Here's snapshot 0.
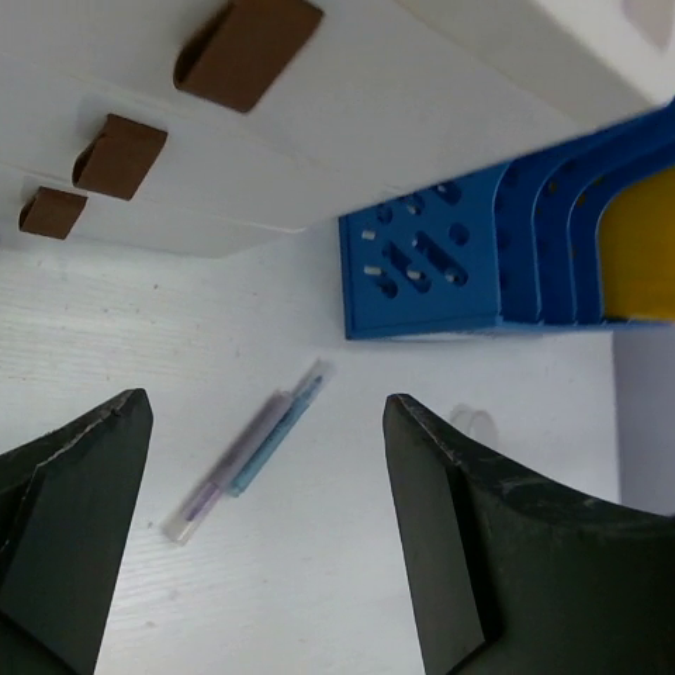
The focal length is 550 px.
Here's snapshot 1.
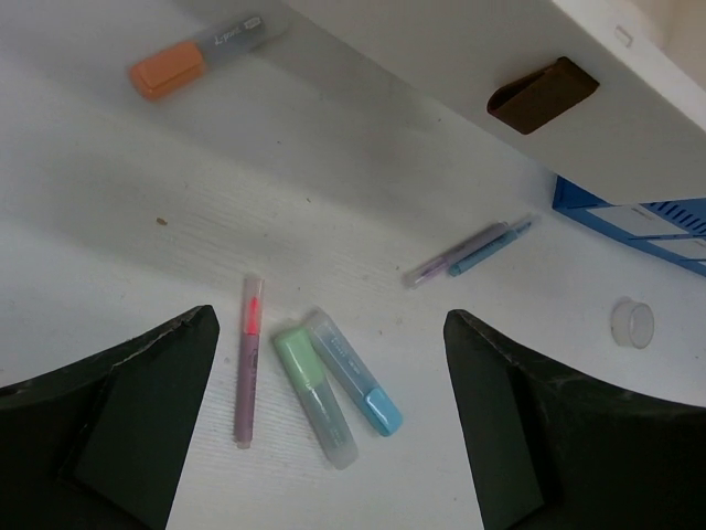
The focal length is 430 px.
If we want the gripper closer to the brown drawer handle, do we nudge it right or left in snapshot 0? left
